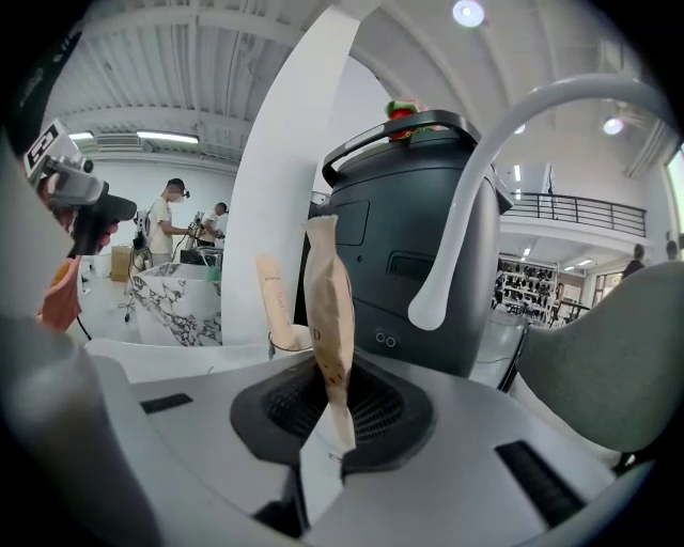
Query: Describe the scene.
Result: A gripper holds a slim brown paper packet above a grey surface, with a large dark case-like object and a curved white tube behind it. The setting is a bright white room with a high ceiling and an upper railing. People are working at a marble-patterned counter on the left.
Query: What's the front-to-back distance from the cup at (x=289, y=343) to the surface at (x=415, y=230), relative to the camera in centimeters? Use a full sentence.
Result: The depth gap between the cup at (x=289, y=343) and the farther surface at (x=415, y=230) is 8.1 centimeters.
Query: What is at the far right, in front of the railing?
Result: A grey-green chair back
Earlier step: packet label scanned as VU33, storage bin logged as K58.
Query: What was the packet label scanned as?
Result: VU33
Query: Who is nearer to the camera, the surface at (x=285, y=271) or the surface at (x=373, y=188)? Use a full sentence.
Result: Comparing the surface at (x=285, y=271) with the surface at (x=373, y=188), the nearer to the camera is the surface at (x=373, y=188).
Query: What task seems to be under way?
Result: Picking up or placing a paper-wrapped packet
